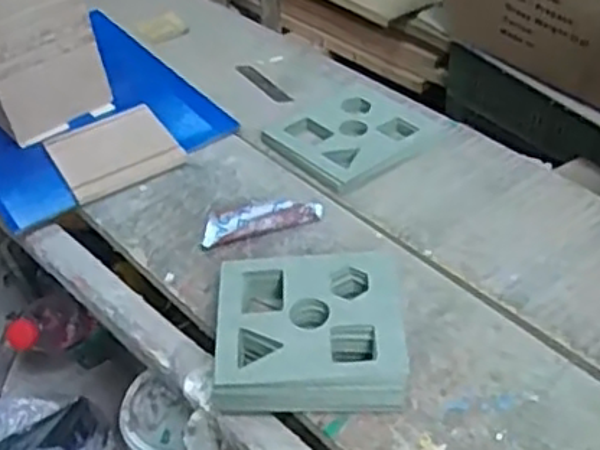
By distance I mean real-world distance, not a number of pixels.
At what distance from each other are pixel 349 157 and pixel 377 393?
0.944 feet

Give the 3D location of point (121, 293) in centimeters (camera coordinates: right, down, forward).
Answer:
(-15.6, 6.0, 71.0)

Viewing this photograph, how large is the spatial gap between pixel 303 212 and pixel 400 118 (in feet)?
0.58

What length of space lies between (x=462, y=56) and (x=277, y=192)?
0.96 m

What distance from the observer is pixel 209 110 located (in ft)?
2.90

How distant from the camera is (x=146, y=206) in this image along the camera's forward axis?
2.542ft

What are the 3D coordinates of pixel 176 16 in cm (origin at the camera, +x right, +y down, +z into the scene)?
(-16.6, -28.0, 109.3)

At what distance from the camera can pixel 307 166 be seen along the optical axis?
79.8 centimetres

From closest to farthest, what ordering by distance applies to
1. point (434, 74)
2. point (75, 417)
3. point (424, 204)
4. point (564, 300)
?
point (564, 300) → point (424, 204) → point (75, 417) → point (434, 74)

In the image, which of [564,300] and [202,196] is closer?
[564,300]

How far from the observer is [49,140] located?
0.85 meters

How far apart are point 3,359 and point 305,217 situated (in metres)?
0.54

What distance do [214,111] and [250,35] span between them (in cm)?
19.4

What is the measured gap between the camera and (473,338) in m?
0.63

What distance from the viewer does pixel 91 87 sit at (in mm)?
881

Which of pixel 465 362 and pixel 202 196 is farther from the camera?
pixel 202 196

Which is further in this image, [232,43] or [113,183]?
[232,43]

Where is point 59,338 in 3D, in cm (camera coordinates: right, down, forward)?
(-28.7, 13.5, 97.0)

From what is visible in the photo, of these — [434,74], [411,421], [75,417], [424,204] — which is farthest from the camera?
[434,74]

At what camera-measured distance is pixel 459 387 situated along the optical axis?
0.60m

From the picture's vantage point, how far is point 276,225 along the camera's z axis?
2.383ft

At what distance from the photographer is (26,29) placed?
2.623 feet

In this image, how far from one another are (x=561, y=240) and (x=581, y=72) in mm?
732
